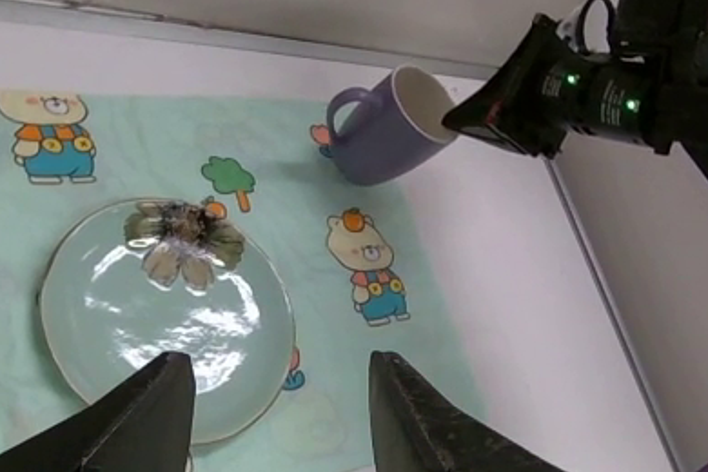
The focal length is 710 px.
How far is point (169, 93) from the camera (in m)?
0.642
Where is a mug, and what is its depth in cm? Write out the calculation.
Pixel: (394, 131)
Edges: (328, 151), (451, 100)
Apparent size = √((451 - 328)² + (151 - 100)²) = 133 px
Actual size ≈ 12.1 cm
Depth = focal length · actual size / apparent size = 710 · 12.1 / 133 = 64.6 cm
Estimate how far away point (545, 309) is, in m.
0.784
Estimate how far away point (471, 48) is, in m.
0.898
